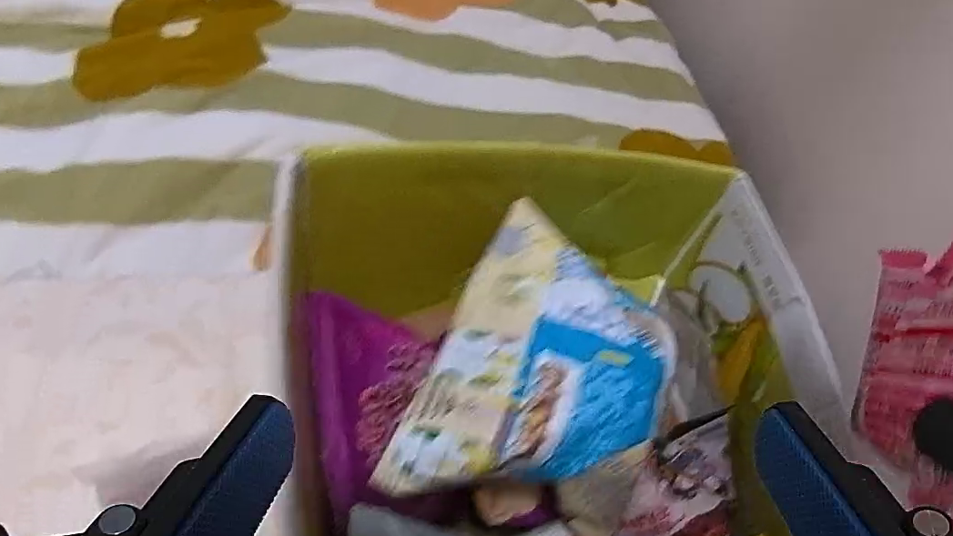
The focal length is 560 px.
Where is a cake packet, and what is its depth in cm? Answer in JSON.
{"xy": [550, 372], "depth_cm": 18.3}
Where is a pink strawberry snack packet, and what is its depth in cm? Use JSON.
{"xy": [368, 364], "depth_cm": 24.1}
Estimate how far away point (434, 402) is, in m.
0.181
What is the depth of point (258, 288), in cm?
32.1
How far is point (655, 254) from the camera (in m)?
0.366
